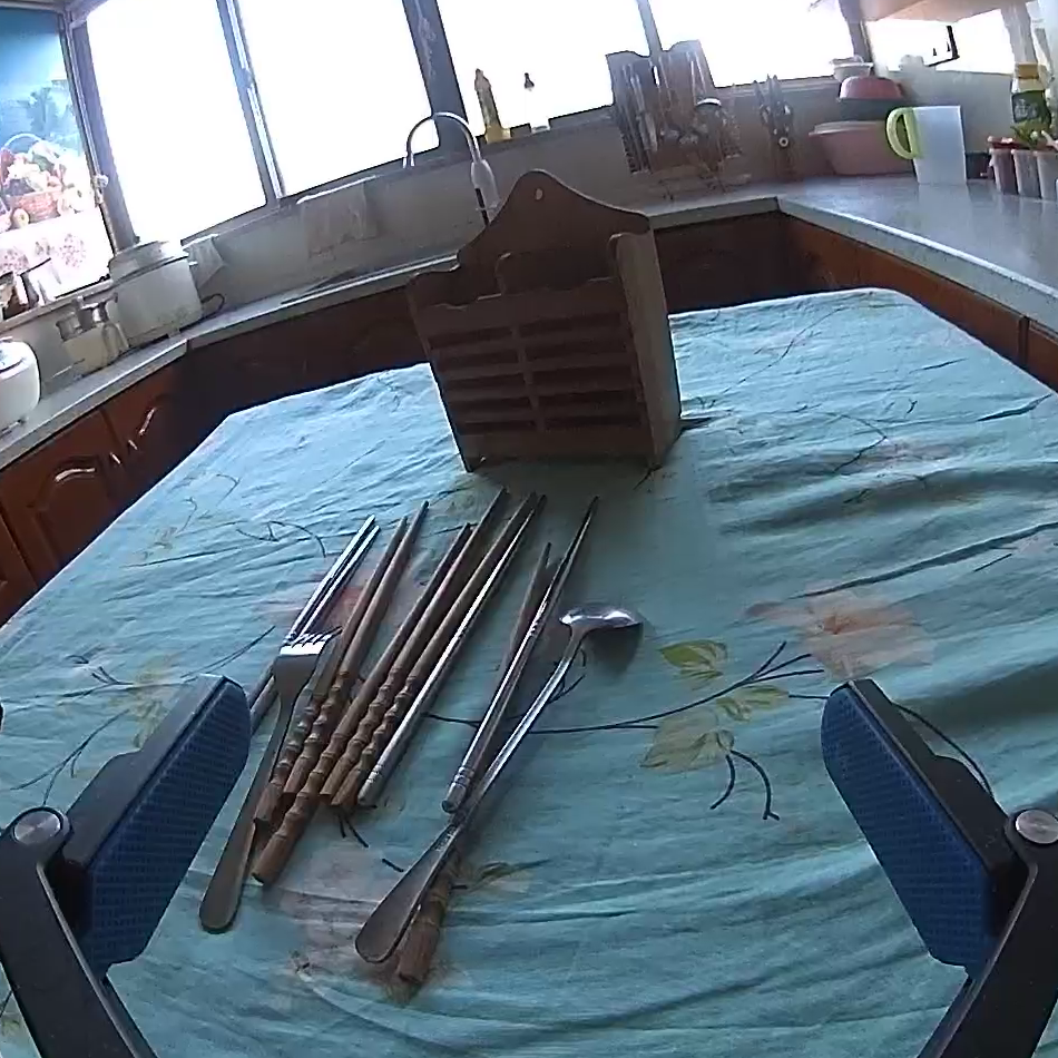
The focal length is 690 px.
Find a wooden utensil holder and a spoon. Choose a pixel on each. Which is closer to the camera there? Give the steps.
Wooden utensil holder: at (546, 333), depth ≈ 39.7 cm
Spoon: at (379, 937), depth ≈ 16.4 cm
Comparison: 16.4 < 39.7
Closer to the camera: spoon
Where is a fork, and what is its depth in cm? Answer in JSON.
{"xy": [304, 655], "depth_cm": 29.0}
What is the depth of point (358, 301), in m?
1.455
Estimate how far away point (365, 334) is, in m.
1.486
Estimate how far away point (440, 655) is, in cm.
28.9
